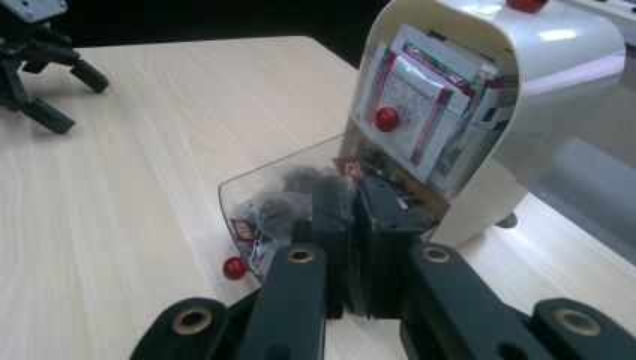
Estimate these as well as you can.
Query: please estimate depth for the white dispenser @ column 557, row 68
(Unit: cm)
Result: 18.9 centimeters.
Query: depth of the small red knob @ column 234, row 269
(Unit: cm)
Result: 23.5 centimeters.
Query: What's the camera depth reading for pixel column 252, row 104 in cm?
Result: 47.2 centimeters.
Query: Which one is more in the foreground, pixel column 483, row 269 or pixel column 432, row 158?
Result: Pixel column 432, row 158.
Query: Need the farther of pixel column 429, row 309 and pixel column 174, row 231 from the camera.
Result: Pixel column 174, row 231.
Query: Depth-wise, which is further back, pixel column 371, row 258 or pixel column 48, row 54?
Result: Pixel column 48, row 54.
Query: need distance the white dispenser @ column 557, row 68 to the small red knob @ column 234, row 269
(Unit: cm)
Result: 24.3 centimeters.
